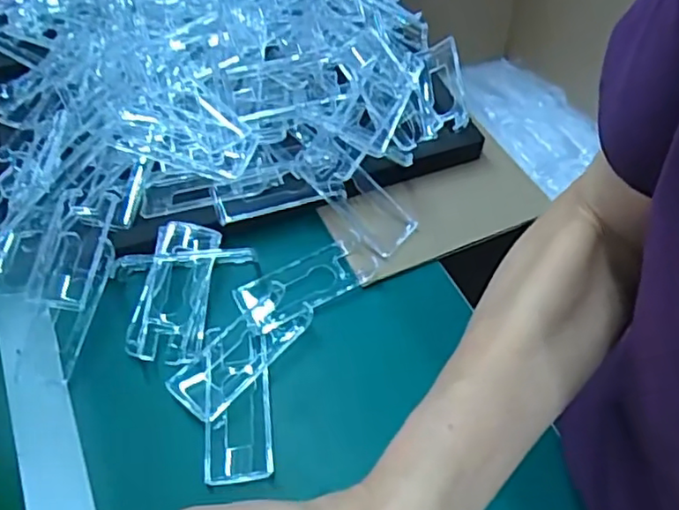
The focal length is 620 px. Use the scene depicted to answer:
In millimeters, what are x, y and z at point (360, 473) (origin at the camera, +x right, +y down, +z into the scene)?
(14, 151, 431)

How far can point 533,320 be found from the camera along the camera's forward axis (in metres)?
0.268

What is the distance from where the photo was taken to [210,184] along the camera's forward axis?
1.736 feet

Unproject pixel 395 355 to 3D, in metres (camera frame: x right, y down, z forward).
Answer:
(0.044, 0.078, 0.483)

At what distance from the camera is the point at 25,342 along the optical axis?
462mm

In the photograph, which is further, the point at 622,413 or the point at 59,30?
the point at 59,30

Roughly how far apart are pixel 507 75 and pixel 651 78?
37.23 inches

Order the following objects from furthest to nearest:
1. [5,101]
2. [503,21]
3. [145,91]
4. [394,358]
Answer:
[503,21]
[5,101]
[145,91]
[394,358]

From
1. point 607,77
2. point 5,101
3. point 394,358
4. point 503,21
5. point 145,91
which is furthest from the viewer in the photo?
point 503,21

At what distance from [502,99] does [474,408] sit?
918 millimetres

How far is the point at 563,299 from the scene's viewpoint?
0.896 feet

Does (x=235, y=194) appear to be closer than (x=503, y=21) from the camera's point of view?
Yes

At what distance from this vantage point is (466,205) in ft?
1.796

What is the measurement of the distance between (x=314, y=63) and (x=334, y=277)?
208 millimetres

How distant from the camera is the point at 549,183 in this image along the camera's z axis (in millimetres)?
937

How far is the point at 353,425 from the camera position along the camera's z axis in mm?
450

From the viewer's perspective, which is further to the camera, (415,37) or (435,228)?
(415,37)

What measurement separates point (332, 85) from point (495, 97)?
570 millimetres

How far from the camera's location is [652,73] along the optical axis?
0.230 metres

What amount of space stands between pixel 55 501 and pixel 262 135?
1.057 feet

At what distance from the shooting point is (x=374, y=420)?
1.491 ft

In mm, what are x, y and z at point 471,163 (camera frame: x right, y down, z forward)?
(121, -84, 572)

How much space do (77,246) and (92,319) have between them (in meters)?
0.058
